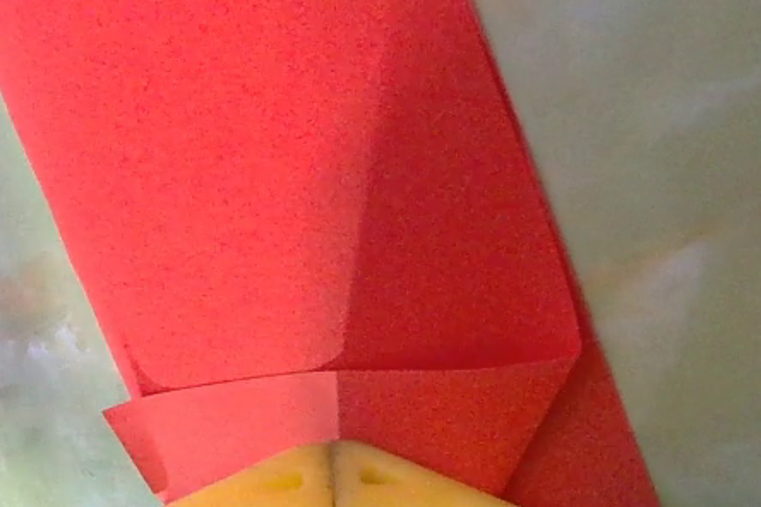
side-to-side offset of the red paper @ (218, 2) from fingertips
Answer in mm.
left by 14
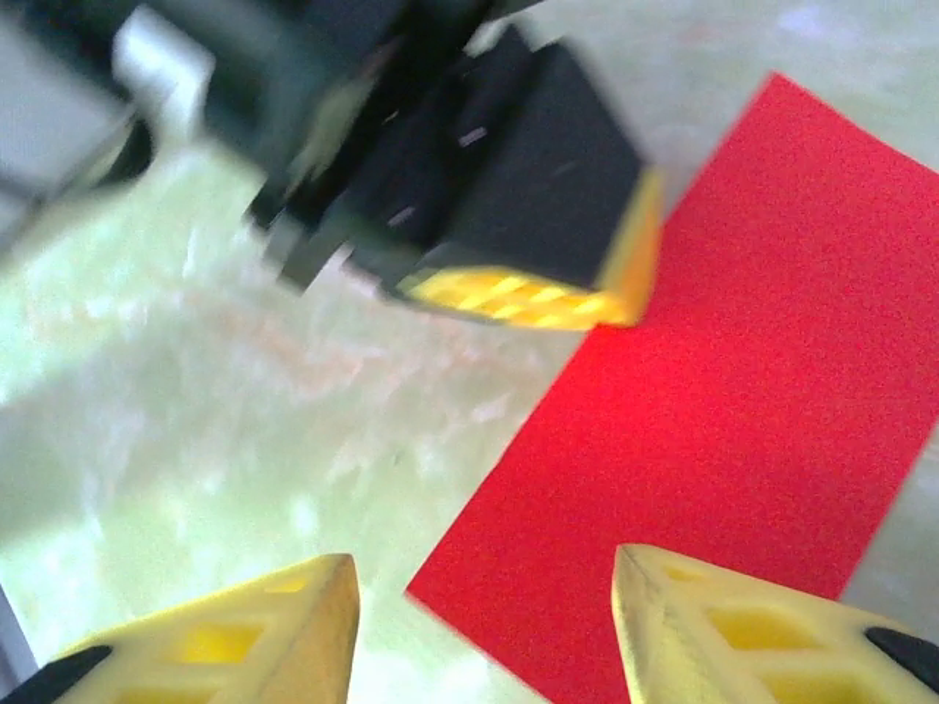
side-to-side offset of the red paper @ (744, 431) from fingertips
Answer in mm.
right by 70
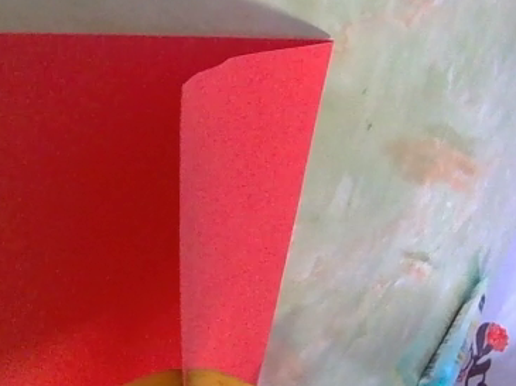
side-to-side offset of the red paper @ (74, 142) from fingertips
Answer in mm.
left by 18
